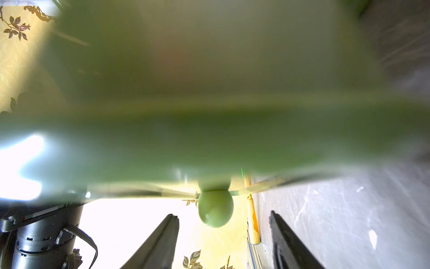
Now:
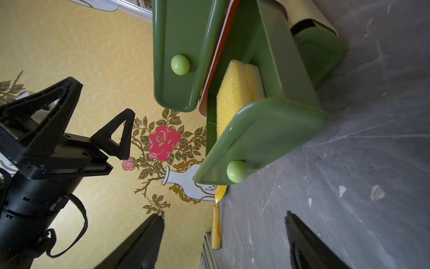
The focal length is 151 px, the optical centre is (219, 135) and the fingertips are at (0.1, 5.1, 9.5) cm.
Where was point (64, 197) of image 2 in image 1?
[64, 230]
